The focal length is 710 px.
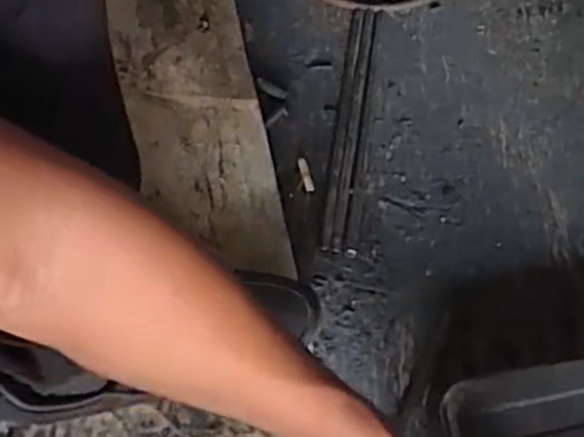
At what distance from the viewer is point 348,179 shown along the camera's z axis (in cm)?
70.4

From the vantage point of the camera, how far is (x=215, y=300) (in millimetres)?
353

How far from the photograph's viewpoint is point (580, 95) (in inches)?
28.56

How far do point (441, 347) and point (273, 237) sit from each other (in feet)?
0.615

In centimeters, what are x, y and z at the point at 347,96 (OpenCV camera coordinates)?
(5.9, -13.0, 74.4)

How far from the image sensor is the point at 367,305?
64.7 centimetres

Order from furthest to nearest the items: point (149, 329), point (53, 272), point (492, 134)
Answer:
point (492, 134), point (149, 329), point (53, 272)

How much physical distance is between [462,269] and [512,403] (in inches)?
5.94

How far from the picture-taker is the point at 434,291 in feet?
2.133

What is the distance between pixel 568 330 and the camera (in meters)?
0.612

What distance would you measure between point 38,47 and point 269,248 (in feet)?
1.240

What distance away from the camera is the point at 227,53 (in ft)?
2.526

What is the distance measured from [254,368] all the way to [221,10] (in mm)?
533

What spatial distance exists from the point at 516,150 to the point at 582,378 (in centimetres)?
25.4

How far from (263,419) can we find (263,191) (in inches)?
12.70

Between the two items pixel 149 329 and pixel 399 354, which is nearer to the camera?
pixel 149 329

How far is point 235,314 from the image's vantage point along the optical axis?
0.362m

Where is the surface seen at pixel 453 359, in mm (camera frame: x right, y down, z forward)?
(141, 122, 617)

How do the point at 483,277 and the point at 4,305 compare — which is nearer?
the point at 4,305

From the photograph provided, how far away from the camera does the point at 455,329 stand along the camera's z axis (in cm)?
63.0

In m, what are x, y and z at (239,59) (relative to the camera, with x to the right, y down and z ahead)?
(-0.056, -0.172, 0.766)

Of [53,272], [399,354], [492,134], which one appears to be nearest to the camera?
[53,272]

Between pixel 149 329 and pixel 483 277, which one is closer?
pixel 149 329
